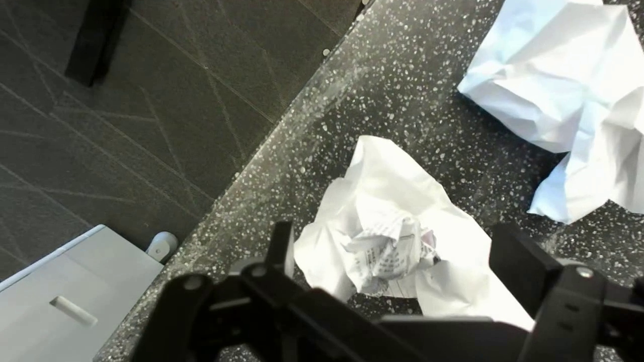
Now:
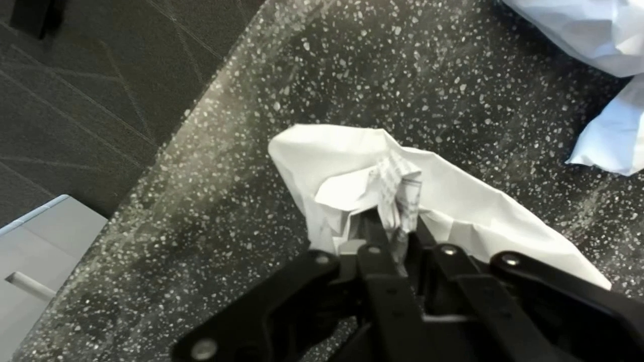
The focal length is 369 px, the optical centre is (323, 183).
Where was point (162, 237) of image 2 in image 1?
[213, 267]
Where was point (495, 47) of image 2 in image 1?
[465, 126]
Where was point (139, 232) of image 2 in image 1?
[197, 262]
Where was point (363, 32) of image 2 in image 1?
[366, 118]
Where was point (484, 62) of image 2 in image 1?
[458, 137]
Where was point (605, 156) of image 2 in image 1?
[551, 209]
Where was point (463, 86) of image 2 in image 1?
[442, 155]
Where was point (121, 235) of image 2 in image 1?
[183, 265]
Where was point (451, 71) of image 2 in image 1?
[432, 144]
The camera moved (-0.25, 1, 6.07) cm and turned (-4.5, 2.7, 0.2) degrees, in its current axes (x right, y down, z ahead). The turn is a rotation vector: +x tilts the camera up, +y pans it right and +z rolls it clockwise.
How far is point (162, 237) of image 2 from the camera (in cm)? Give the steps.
Same point in image 1: (213, 267)
Lens distortion: small
With the camera's turn undone = (213, 267) rotated by (4.5, -2.7, -0.2) degrees = (196, 238)
Disparity in x = 196 - 162 = 34 px
Pixels from centre = 196 - 323 = -127 px
Depth = (focal length * move right - pixels from centre * move ahead) / disparity = (369 * (-0.25) - (-127) * 6.07) / 34 = (-92.25 - (-770.89)) / 34 = 678.64 / 34 = 20.0 cm
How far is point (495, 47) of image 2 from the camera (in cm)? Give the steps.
Same point in image 1: (465, 126)
Lens distortion: small
With the camera's turn undone = (465, 126) rotated by (4.5, -2.7, -0.2) degrees = (447, 97)
Disparity in y = 97 - 47 = 50 px
Pixels from centre = 97 - 183 = -86 px
Depth = (focal length * move down - pixels from centre * move ahead) / disparity = (369 * 1 - (-86) * 6.07) / 50 = (369 - (-522.02)) / 50 = 891.02 / 50 = 17.8 cm
